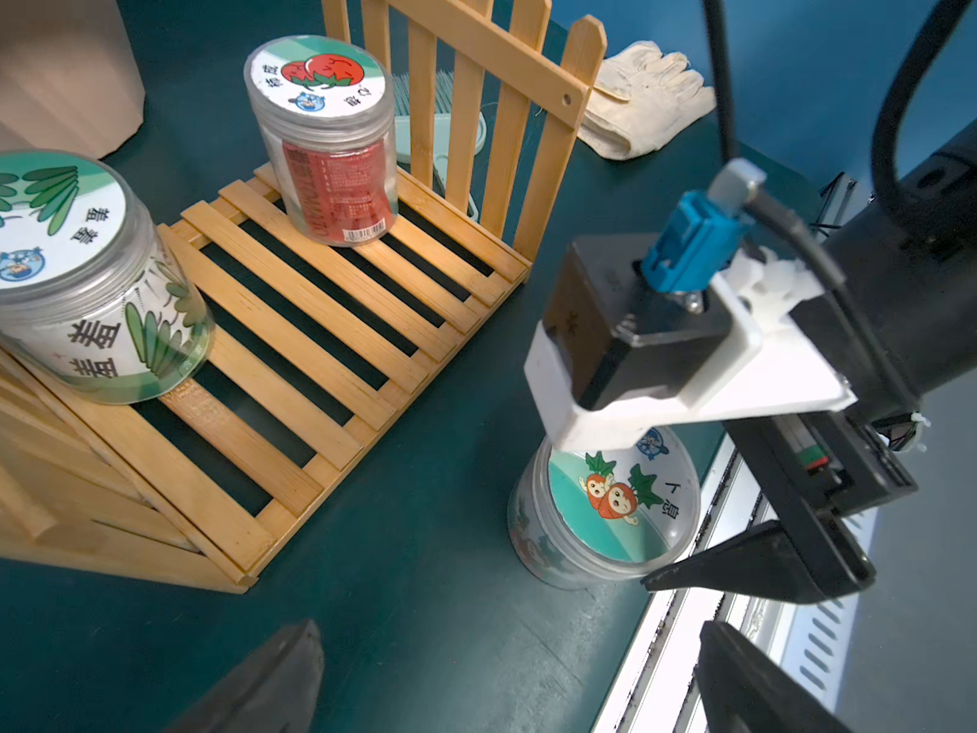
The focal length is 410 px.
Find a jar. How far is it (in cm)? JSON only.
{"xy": [317, 85], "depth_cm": 23.5}
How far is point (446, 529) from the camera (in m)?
0.252
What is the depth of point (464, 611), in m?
0.237
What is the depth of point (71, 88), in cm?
26.7
